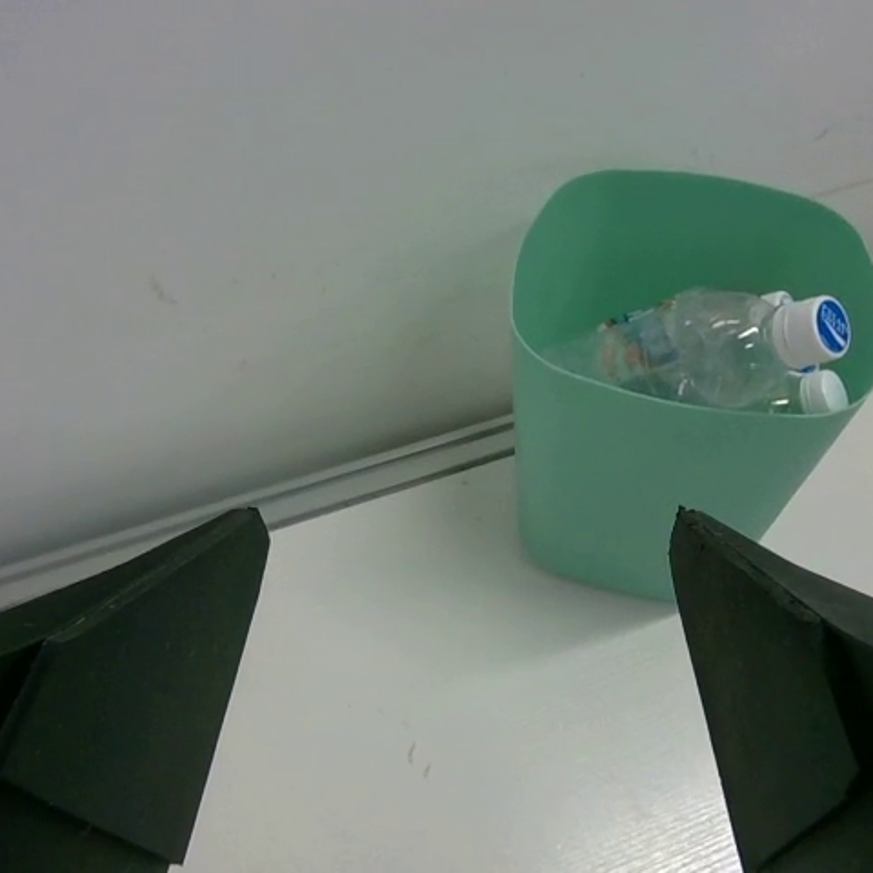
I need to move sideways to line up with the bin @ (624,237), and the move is 109 mm right.
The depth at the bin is 531 mm.
